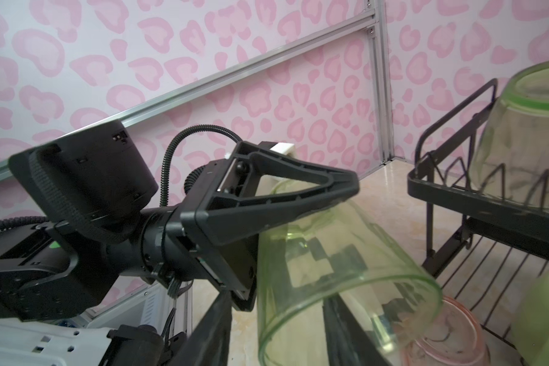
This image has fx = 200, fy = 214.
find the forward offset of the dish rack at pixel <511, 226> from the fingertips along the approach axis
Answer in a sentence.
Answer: The approach-axis offset between the TCP and the dish rack at pixel <511, 226> is 4.6cm.
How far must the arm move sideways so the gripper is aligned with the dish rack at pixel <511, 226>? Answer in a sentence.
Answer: In the left-right direction, the dish rack at pixel <511, 226> is displaced from the claw by 15.9cm to the right.
